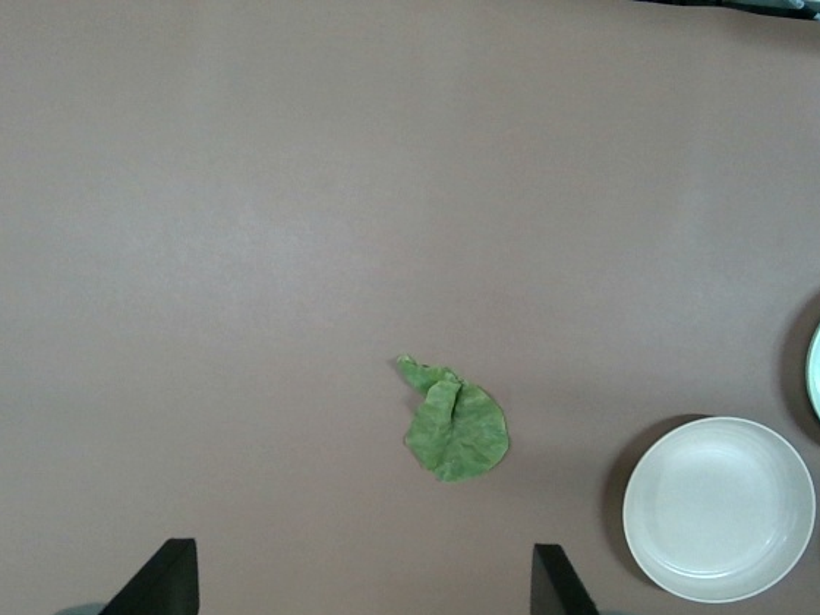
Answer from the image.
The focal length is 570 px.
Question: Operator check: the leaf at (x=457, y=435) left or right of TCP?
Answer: right

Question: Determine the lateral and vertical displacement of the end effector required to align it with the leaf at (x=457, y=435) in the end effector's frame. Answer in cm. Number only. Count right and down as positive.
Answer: [6.9, 5.8]

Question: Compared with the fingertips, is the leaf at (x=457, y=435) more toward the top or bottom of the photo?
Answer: top

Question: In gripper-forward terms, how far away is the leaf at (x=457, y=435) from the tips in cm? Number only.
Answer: 43.4

